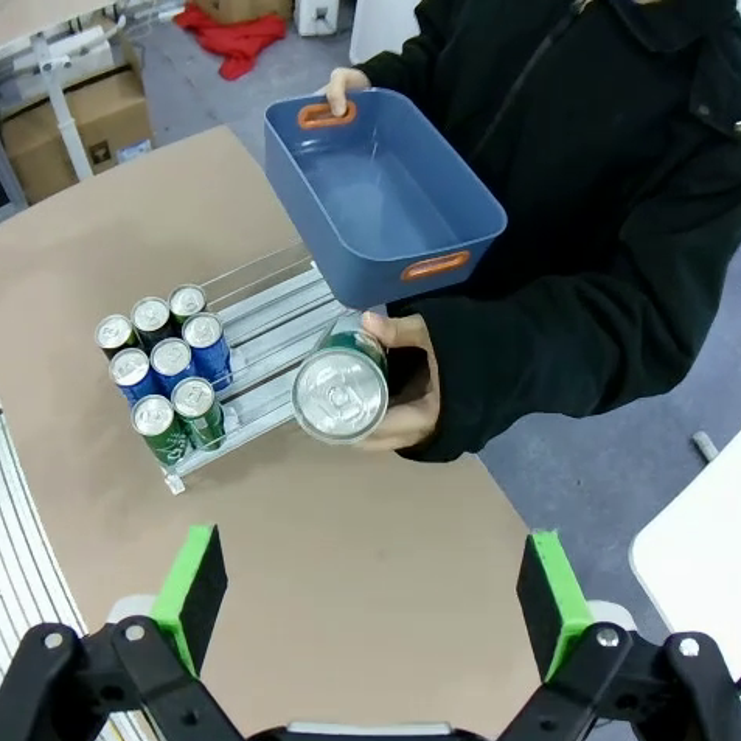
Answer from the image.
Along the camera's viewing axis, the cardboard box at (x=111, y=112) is 69.1 inches out.
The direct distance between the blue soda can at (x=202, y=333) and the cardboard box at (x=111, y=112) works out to 63.2 inches.
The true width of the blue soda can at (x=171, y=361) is 2.1 inches.
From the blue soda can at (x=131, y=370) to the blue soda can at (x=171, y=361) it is 2.1 inches.
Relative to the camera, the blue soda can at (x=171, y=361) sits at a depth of 26.0 inches.
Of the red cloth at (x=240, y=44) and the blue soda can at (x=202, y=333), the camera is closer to the blue soda can.
